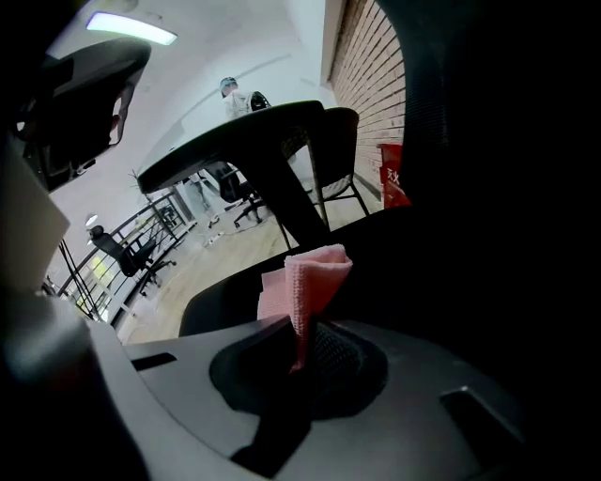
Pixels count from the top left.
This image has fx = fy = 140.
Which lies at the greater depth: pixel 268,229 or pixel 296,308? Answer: pixel 268,229
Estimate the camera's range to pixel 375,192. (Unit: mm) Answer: 1292
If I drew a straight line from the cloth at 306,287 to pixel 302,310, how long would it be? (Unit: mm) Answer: 19
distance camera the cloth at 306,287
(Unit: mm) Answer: 94
